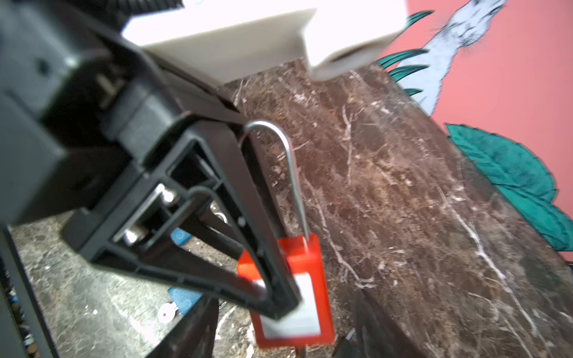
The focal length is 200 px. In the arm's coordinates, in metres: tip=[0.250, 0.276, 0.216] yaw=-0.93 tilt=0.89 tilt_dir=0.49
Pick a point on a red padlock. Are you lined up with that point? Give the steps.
Red padlock: pixel (305, 327)
Going straight down, the gripper lands at: (282, 300)
Offset right in the image ≈ 0.011 m
Offset up in the image ≈ -0.011 m
Image right, in the arm's axes = (cos(yaw), sin(yaw)) = (cos(-0.93), sin(-0.93)) = (0.598, -0.802)
Image up, in the arm's axes = (-sin(yaw), cos(yaw)) = (0.802, 0.598)
Move = offset right · image right + offset up · image up = 0.011 · (0.598, -0.802) + (-0.011) · (0.802, 0.598) = (-0.002, -0.015) m
Target = tip + move = (0.250, 0.276) + (-0.002, -0.015) = (0.248, 0.261) m
Distance to move = √((-0.002)² + (-0.015)²) = 0.015 m
Lined up (within 0.02 m)? 0.015 < 0.02, so yes
